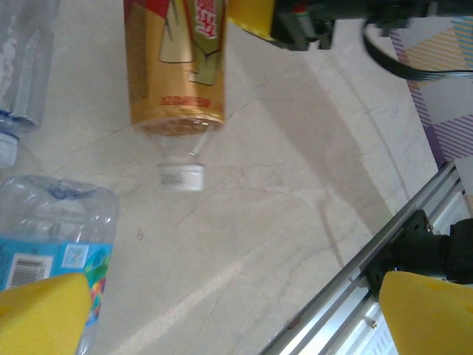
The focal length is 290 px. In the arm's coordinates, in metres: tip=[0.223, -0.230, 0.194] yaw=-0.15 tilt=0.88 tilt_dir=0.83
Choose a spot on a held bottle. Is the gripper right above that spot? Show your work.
Held bottle: pixel (176, 66)
Going straight down, the gripper lands at: (114, 265)
Error right in the image ≈ 0.002 m
Error up in the image ≈ 0.118 m
Image right, in the arm's axes = (cos(yaw), sin(yaw)) = (cos(-0.15), sin(-0.15)) = (0.989, -0.149)
Image up, in the arm's axes = (-sin(yaw), cos(yaw)) = (0.149, 0.989)
Move = error right · image right + error up · image up = 0.002 · (0.989, -0.149) + 0.118 · (0.149, 0.989) = (0.020, 0.116) m
New position = tip + move = (0.223, -0.230) + (0.020, 0.116) = (0.243, -0.114) m
Length of the move = √(0.020² + 0.116²) = 0.118 m
Lined up (within 0.02 m)? 0.118 ≥ 0.02, so no
